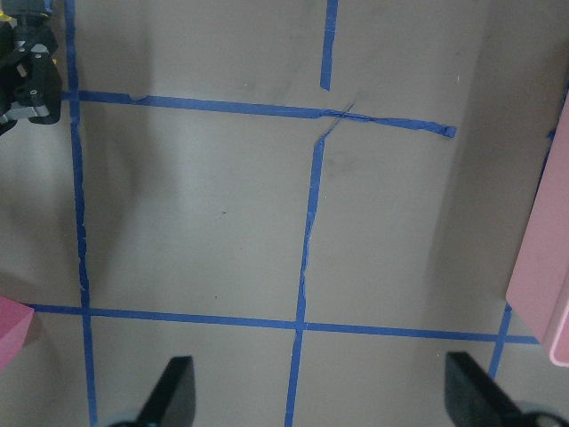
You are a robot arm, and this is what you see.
Prompt: Is the pink cube at (16, 315) to your left, gripper-wise? Answer yes or no.
Response: Yes

Prompt: how much further forward from the gripper tips to the pink cube at (16, 315)
Report lengths in cm.
Response: 27.1 centimeters

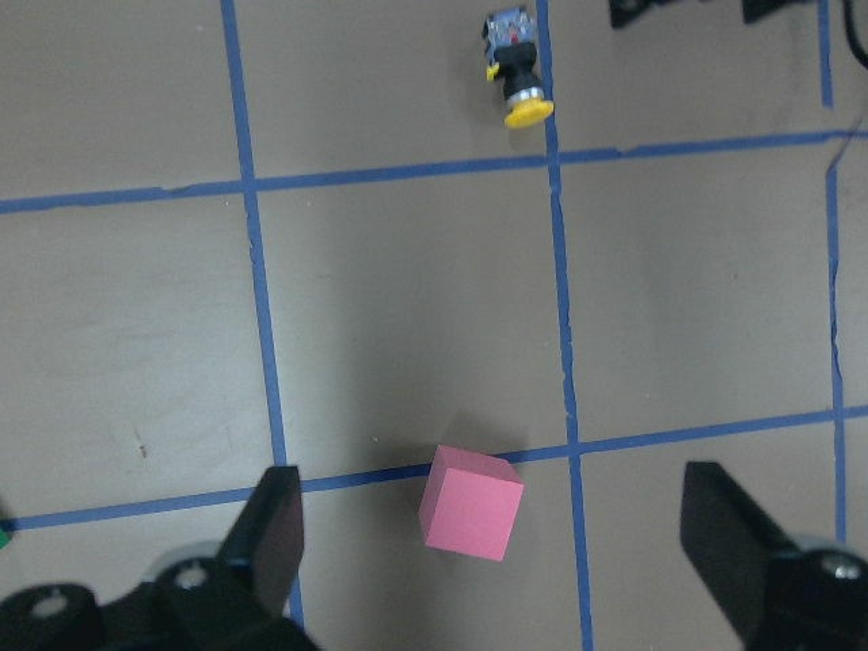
Prompt: how much further forward from the gripper tips to the pink cube
Report lengths in cm.
Response: 27.0 centimeters

